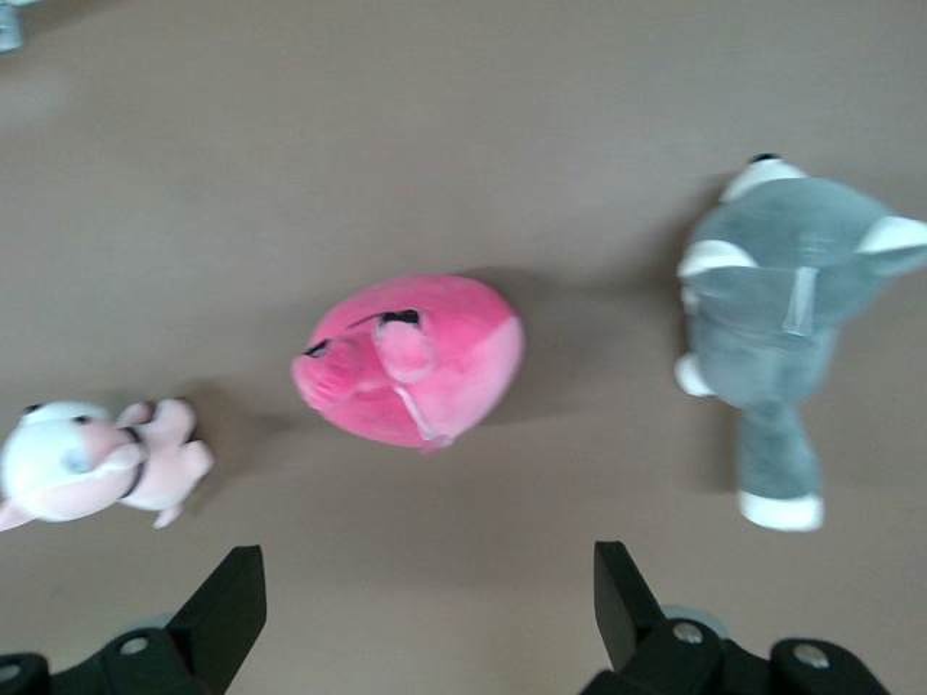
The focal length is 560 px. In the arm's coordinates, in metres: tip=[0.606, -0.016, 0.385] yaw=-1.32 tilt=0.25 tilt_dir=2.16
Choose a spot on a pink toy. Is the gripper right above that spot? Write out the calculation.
Pink toy: pixel (416, 355)
Where the gripper would land: (548, 332)
Error right in the picture ~ -0.070 m
Error up in the picture ~ 0.015 m, ignoring height (the point only appears below the landing spot because of the viewpoint)
Picture right, in the arm's axes = (cos(yaw), sin(yaw)) = (cos(-1.32), sin(-1.32)) = (0.248, -0.969)
Picture up, in the arm's axes = (-sin(yaw), cos(yaw)) = (0.969, 0.248)
Move = error right * picture right + error up * picture up = -0.070 * (0.248, -0.969) + 0.015 * (0.969, 0.248) = (-0.003, 0.072) m
New position = tip + move = (0.606, -0.016) + (-0.003, 0.072) = (0.603, 0.056) m
Distance to move = sqrt((-0.003)**2 + 0.072**2) = 0.072 m
Lined up (within 0.02 m)? 0.072 >= 0.02, so no
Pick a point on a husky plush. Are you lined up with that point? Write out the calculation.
Husky plush: pixel (797, 249)
Where the gripper would land: (548, 332)
Error right in the picture ~ 0.160 m
Error up in the picture ~ 0.081 m
Picture right, in the arm's axes = (cos(yaw), sin(yaw)) = (cos(-1.32), sin(-1.32)) = (0.248, -0.969)
Picture up, in the arm's axes = (-sin(yaw), cos(yaw)) = (0.969, 0.248)
Move = error right * picture right + error up * picture up = 0.160 * (0.248, -0.969) + 0.081 * (0.969, 0.248) = (0.118, -0.135) m
New position = tip + move = (0.606, -0.016) + (0.118, -0.135) = (0.724, -0.151) m
Distance to move = sqrt(0.118**2 + (-0.135)**2) = 0.179 m
Lined up (within 0.02 m)? 0.179 >= 0.02, so no
